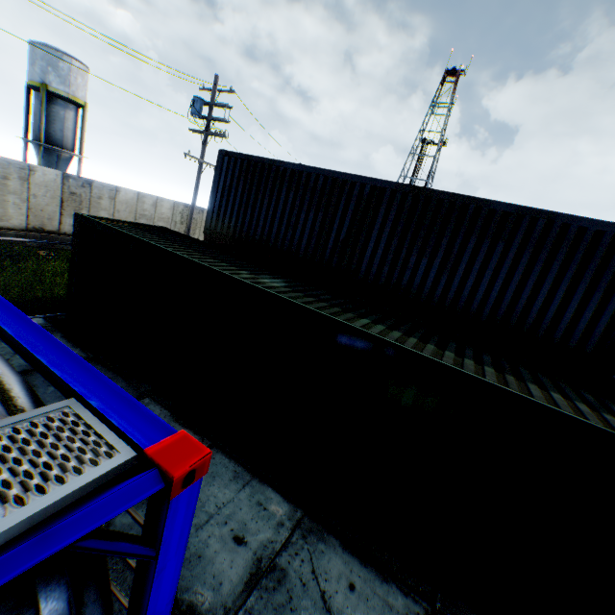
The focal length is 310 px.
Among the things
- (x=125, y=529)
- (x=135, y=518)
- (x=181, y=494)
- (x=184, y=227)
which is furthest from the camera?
(x=184, y=227)

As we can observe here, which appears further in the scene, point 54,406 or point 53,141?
point 53,141

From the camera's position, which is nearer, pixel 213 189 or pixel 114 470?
pixel 114 470

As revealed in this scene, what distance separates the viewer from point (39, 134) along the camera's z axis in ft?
87.3

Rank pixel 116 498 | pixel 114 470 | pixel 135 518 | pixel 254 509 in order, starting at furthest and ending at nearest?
pixel 254 509, pixel 135 518, pixel 114 470, pixel 116 498

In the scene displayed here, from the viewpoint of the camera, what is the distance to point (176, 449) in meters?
1.49

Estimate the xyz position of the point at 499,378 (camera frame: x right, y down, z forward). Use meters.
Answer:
(2.86, 1.06, 4.59)

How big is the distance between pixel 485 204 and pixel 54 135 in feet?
118

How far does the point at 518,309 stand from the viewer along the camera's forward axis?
716 centimetres

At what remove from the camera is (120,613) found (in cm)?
315

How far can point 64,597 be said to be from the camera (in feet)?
4.44

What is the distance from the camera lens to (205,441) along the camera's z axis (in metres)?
5.71

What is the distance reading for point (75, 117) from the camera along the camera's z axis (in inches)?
1115

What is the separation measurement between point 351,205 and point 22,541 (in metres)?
8.87

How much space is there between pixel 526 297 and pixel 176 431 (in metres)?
7.96

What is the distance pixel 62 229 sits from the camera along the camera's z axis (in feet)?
49.5

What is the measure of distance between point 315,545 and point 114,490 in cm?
419

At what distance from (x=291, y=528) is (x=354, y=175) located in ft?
27.1

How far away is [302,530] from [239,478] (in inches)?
50.8

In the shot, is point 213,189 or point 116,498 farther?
point 213,189

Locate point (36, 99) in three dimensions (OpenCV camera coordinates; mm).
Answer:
(-23408, -18003, 26609)

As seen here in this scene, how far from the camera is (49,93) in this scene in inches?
1037

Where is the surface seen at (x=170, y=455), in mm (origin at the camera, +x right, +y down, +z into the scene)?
(-641, 695, 1440)
